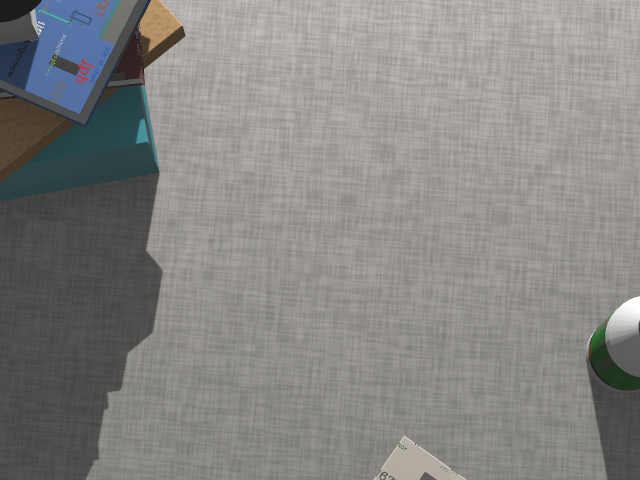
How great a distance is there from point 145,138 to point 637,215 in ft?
1.381

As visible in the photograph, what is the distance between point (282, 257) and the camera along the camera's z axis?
4.244 ft

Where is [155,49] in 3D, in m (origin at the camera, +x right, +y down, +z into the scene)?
(-0.131, -0.151, 1.218)

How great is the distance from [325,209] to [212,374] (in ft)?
0.556

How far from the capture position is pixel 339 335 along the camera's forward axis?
1.279 metres

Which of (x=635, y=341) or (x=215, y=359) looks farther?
(x=215, y=359)

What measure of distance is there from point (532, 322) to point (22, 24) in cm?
48.2

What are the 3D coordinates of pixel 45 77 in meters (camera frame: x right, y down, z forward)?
(-0.207, -0.122, 1.155)

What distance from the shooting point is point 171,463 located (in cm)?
125.5

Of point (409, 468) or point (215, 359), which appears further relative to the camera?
point (215, 359)

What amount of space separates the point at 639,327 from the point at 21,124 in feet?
1.639

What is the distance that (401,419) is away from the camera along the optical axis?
4.144 feet

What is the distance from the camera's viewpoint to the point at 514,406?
1265 millimetres

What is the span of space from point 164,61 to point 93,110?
16.4 centimetres

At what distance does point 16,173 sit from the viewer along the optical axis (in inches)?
48.68

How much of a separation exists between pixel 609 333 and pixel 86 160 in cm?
43.7

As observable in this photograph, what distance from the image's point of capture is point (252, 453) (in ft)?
4.123

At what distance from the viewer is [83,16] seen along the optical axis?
1166 mm

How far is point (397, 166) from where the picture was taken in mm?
1312

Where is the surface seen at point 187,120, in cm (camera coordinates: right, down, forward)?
(-11.4, -10.3, 132.1)
